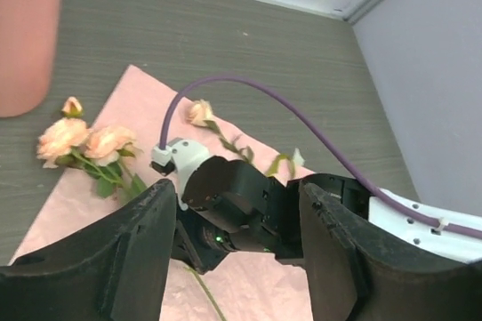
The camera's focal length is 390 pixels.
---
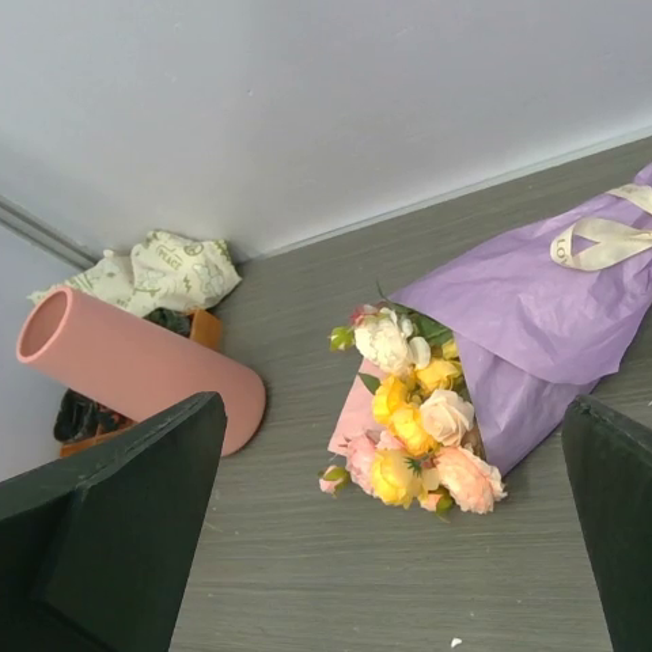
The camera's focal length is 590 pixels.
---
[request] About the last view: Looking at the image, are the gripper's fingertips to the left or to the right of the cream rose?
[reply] Left
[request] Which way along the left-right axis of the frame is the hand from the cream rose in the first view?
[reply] Right
